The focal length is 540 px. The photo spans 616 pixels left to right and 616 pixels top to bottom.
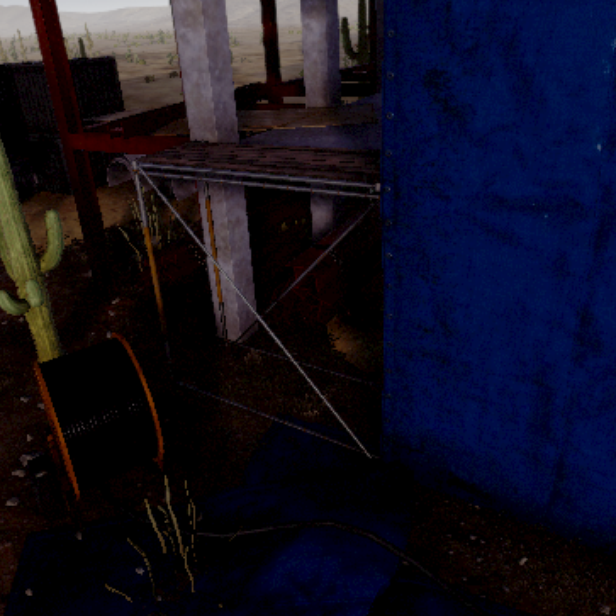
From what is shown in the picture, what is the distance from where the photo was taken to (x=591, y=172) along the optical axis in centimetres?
484

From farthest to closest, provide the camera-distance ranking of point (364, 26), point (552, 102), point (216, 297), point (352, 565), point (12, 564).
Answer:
1. point (364, 26)
2. point (216, 297)
3. point (12, 564)
4. point (352, 565)
5. point (552, 102)

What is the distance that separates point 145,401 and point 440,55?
5060mm

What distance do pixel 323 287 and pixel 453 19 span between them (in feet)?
21.2

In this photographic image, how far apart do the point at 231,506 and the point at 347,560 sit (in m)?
1.74

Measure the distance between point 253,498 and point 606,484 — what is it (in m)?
4.01

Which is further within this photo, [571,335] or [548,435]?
[548,435]

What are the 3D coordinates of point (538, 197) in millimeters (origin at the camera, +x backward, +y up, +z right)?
(-5143, 1059, 2142)

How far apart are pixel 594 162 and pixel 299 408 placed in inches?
219

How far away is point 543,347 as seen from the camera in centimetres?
581

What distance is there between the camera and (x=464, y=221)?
560 cm

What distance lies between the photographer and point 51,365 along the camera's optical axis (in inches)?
261

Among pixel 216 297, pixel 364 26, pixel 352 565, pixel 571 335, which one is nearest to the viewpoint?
pixel 571 335

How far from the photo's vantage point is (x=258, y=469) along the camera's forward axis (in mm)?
7665

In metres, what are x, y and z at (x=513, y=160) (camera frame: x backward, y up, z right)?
(-5.10, 1.41, 1.91)

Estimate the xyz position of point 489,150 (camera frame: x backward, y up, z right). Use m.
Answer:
(-5.16, 1.52, 1.71)

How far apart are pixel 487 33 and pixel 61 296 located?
11.6 meters

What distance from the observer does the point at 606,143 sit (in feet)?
15.4

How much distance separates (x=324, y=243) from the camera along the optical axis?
11.2 meters

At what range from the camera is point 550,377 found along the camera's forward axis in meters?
5.93

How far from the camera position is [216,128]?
8820mm

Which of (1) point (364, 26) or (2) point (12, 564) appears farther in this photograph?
(1) point (364, 26)

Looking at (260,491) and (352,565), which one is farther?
(260,491)
